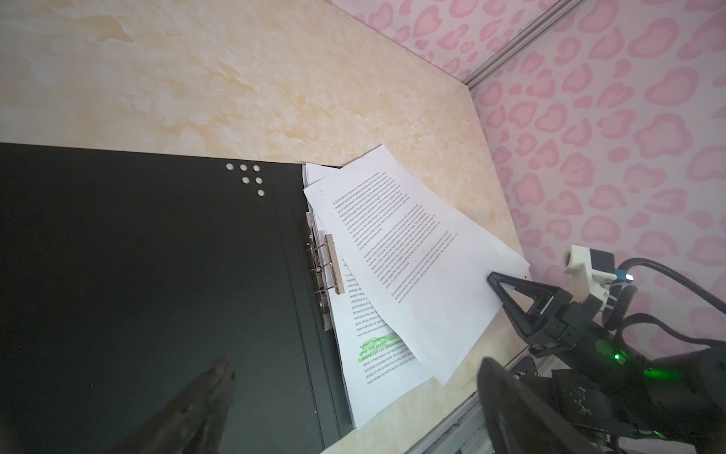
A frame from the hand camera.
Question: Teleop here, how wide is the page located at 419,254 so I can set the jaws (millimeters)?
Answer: The page located at 419,254 has a width of 291 millimeters.

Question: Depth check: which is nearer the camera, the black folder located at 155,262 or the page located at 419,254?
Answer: Of the two, the black folder located at 155,262 and the page located at 419,254, the one nearest the camera is the black folder.

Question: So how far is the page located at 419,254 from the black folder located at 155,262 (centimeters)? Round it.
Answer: The estimated distance from the black folder located at 155,262 to the page located at 419,254 is 34 centimeters.

